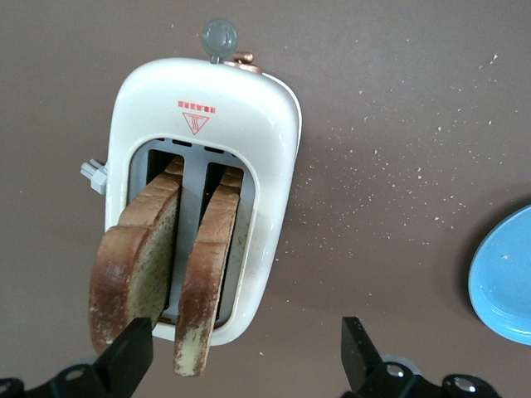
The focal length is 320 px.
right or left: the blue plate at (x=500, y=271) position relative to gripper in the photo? right
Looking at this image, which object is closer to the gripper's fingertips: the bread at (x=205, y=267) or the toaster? bread
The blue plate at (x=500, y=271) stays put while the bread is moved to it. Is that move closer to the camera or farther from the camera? farther
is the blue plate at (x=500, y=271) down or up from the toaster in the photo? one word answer down
